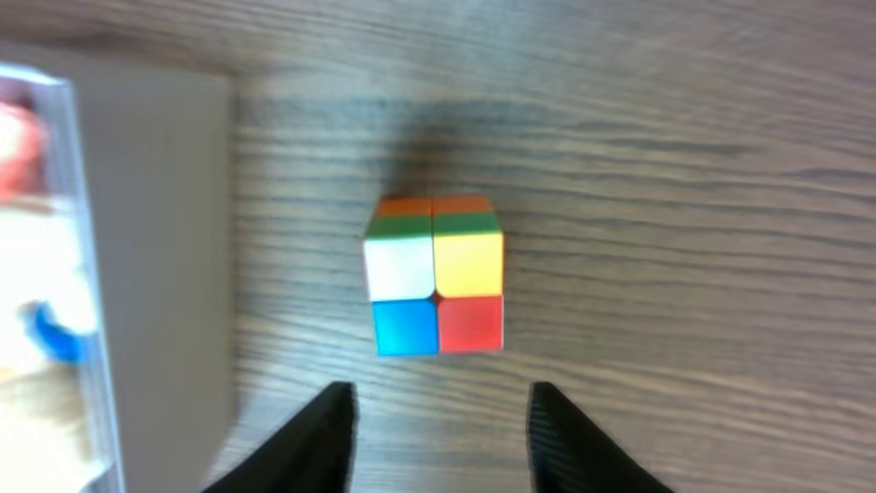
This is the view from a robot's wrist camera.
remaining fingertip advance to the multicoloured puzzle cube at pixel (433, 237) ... 69mm
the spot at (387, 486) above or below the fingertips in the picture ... below
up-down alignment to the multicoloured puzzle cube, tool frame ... 9mm up
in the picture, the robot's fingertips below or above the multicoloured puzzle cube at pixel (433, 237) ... below
